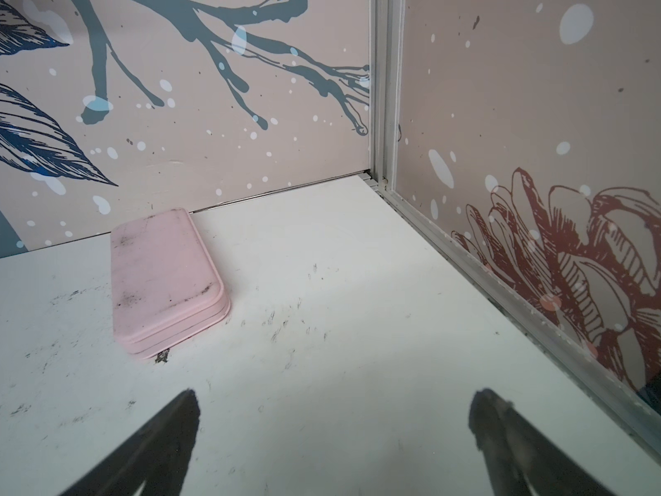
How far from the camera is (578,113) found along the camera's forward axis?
21.2 cm

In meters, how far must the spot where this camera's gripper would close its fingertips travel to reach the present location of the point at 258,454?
0.123

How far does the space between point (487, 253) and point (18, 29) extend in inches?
23.43

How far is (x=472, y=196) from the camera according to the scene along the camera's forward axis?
0.344 metres

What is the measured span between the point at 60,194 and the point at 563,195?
610 mm

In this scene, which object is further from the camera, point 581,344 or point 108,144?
point 108,144

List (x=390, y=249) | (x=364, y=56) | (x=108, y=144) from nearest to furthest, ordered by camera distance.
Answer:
(x=390, y=249) < (x=108, y=144) < (x=364, y=56)

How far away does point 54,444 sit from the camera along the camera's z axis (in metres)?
0.196

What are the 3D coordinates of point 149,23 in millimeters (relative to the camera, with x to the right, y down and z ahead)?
(-223, -260, 344)

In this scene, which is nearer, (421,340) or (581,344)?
(421,340)

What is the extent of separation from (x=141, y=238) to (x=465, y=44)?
1.353ft

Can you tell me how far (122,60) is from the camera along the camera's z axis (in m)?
0.355

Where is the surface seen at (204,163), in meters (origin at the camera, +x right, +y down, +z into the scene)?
(-0.198, -0.126, 0.443)

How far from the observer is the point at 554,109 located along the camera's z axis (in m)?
0.228

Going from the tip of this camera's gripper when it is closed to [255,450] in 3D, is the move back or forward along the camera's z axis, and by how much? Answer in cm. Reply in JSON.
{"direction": "forward", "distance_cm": 8.7}

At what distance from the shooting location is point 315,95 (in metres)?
0.443

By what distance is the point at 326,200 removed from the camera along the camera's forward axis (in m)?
0.422

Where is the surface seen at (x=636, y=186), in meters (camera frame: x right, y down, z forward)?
(0.217, -0.041, 0.191)

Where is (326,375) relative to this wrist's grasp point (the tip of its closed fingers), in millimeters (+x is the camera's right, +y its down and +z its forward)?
(-4, 43, 122)

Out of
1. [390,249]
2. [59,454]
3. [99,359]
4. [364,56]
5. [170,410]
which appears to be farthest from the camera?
[364,56]

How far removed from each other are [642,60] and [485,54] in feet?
0.433

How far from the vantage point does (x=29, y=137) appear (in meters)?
0.363

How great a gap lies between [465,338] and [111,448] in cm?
26.7

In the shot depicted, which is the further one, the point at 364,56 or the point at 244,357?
the point at 364,56

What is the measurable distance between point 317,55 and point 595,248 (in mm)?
408

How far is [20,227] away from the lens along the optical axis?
40.4 cm

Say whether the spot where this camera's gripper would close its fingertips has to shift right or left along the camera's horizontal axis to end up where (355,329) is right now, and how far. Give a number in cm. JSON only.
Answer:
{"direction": "right", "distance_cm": 2.1}
